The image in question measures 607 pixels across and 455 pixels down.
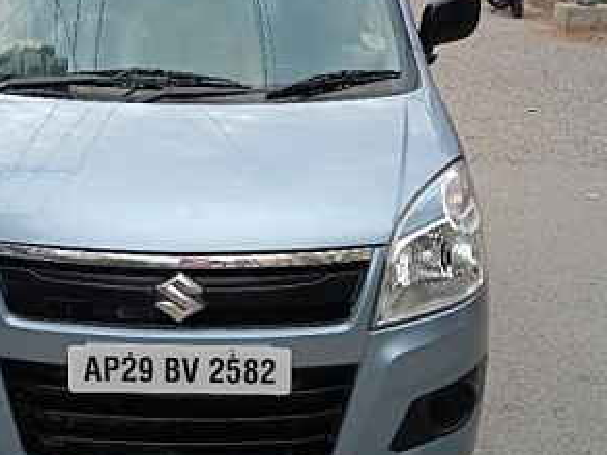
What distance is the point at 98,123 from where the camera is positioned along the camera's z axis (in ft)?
11.3

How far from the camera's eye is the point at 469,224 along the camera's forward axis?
11.0ft

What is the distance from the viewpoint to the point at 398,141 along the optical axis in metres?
3.47

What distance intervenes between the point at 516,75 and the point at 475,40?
3.33 metres

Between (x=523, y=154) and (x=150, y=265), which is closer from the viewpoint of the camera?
(x=150, y=265)

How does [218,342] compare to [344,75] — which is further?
[344,75]

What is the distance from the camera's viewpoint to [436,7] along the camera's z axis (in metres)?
4.47

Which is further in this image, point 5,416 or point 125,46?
point 125,46

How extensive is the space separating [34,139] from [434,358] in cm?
128

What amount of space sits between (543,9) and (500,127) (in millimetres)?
10987

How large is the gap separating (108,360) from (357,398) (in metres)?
0.64

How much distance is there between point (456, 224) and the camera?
3.30 metres

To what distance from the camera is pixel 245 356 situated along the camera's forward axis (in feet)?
9.64

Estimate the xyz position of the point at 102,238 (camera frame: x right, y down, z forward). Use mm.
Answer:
(-503, 29, 2914)

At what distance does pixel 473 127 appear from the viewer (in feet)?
33.4

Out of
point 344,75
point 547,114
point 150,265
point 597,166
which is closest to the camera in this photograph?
point 150,265

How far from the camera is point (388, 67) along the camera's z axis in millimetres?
4005

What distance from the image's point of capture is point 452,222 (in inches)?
129

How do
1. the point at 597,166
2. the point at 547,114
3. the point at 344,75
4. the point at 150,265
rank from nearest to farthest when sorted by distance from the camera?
the point at 150,265
the point at 344,75
the point at 597,166
the point at 547,114

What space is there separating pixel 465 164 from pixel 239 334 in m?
0.99

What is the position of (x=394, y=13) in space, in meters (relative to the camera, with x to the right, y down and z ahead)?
(0.32, -0.76, 4.20)

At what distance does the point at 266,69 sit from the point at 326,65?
21cm

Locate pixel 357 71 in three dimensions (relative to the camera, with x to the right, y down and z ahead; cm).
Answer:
(18, -53, 396)
